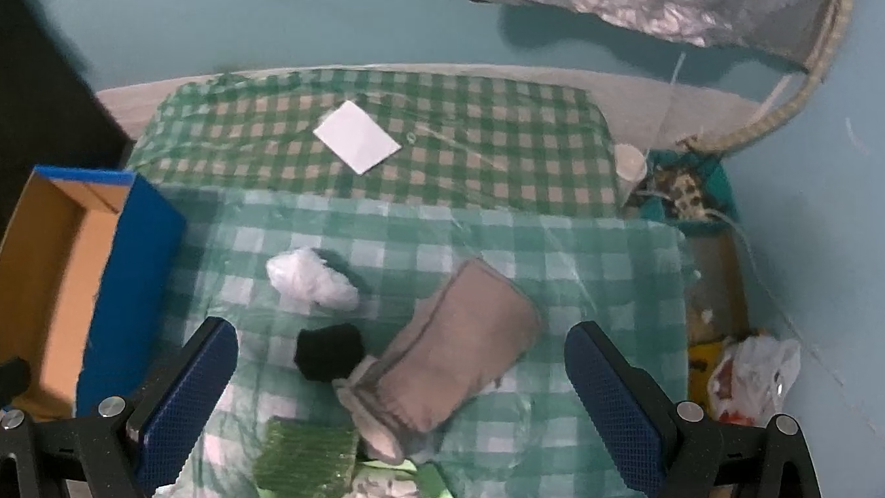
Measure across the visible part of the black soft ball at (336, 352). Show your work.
Real size: about 6.6 cm
Endpoints: (293, 359), (365, 348)
Size in the image = sqrt((365 - 293)^2 + (359 - 348)^2) = 73 px
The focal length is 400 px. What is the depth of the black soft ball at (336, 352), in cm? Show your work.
Distance = focal length * real size / size in the image = 400 * 6.6 / 73 = 36.2 cm
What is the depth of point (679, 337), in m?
0.354
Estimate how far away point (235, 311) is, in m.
0.404
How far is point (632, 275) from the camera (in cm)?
39.8
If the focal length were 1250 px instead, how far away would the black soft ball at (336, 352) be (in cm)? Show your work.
Distance = focal length * real size / size in the image = 1250 * 6.6 / 73 = 113.0 cm
